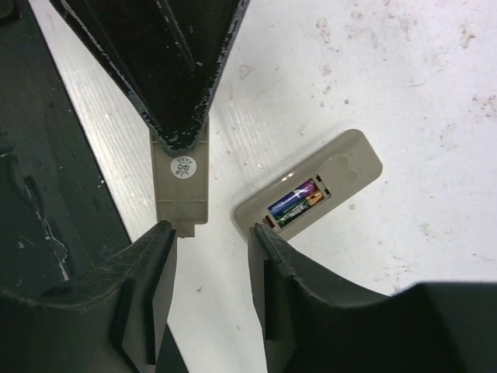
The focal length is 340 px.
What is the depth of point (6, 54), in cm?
27.6
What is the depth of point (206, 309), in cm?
30.1
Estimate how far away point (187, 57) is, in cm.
10.9
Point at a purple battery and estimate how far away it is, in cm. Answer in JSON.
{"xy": [304, 190], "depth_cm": 28.1}
